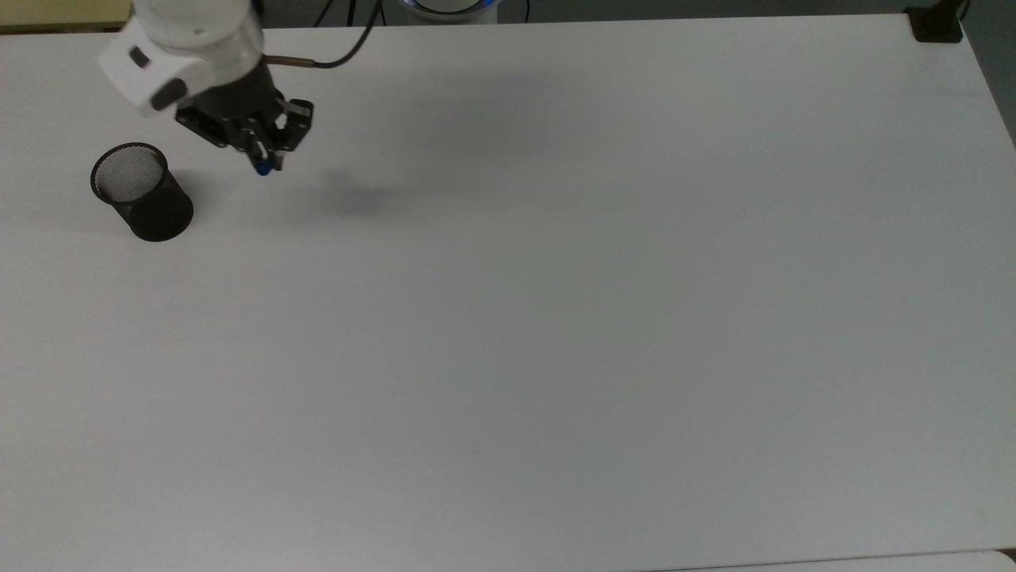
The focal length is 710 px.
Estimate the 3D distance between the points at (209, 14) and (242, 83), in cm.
8.5
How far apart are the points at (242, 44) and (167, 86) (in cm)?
6.8
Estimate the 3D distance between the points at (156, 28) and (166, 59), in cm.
2.6
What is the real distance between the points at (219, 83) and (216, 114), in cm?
4.0
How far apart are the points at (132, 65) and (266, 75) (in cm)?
11.2
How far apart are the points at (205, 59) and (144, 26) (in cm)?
4.6
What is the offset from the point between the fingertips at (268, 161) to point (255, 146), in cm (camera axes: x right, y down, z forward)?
-0.8, -1.3, -1.9
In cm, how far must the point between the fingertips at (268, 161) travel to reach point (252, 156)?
2.7
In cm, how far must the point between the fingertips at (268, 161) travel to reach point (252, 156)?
2.7
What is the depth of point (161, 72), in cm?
55.4
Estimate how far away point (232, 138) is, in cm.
70.6
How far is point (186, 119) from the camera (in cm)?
68.6
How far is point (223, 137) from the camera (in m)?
0.720
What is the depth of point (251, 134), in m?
0.745
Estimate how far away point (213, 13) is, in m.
0.532
